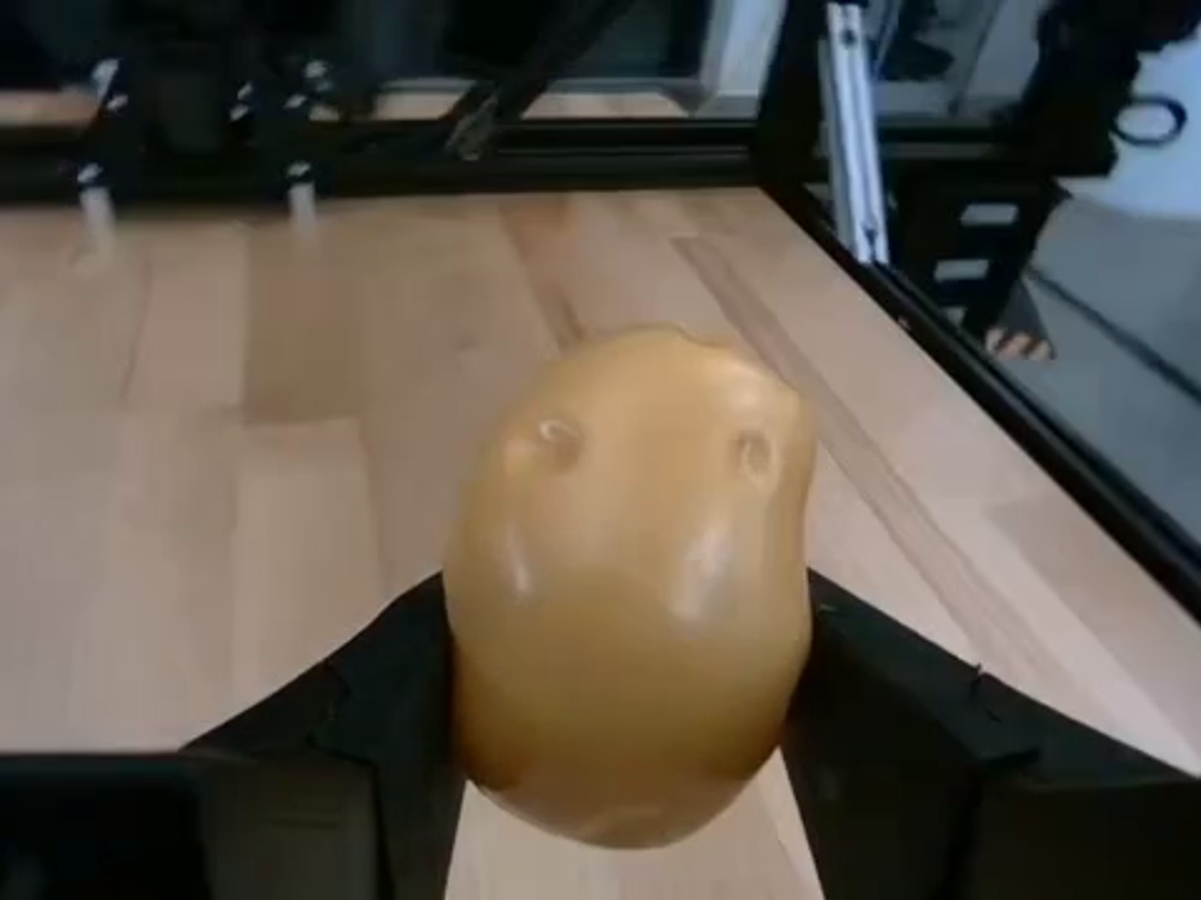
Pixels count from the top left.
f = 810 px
[request] Let me know the length of the potato. Use m.
[reply] 0.052 metres
[request] Judging by the image, how wide do you think the potato is in m?
[reply] 0.036 metres
